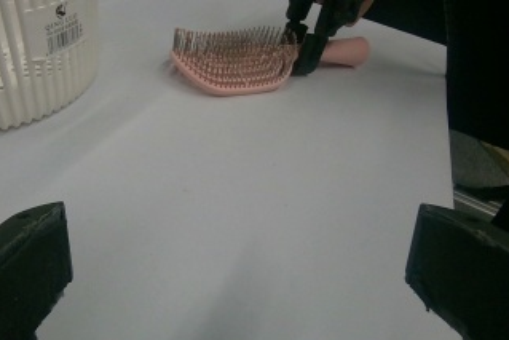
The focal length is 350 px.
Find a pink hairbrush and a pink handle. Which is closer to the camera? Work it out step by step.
Pink hairbrush: at (236, 63), depth ≈ 32.4 cm
Pink handle: at (347, 51), depth ≈ 36.3 cm
Comparison: 32.4 < 36.3
Answer: pink hairbrush
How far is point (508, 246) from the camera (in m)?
0.07
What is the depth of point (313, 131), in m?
0.29
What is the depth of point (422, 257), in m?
0.09
